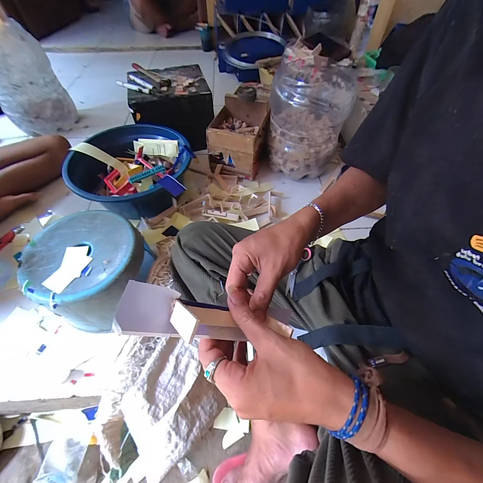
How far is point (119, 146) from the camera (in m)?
0.668
